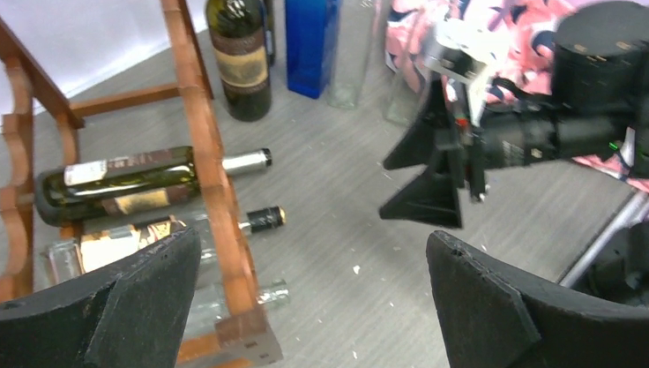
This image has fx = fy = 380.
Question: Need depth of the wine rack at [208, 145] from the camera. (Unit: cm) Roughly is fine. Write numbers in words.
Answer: Thirty centimetres.

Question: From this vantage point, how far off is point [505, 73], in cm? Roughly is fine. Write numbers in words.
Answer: Sixty-four centimetres.

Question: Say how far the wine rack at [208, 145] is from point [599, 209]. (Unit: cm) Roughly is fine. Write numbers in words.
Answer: Fifty-eight centimetres.

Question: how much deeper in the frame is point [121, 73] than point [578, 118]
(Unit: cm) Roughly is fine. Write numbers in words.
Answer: Thirty-five centimetres.

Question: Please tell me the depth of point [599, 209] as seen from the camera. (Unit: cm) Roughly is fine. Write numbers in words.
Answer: Fifty-eight centimetres.

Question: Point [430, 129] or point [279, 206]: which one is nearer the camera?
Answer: Point [430, 129].

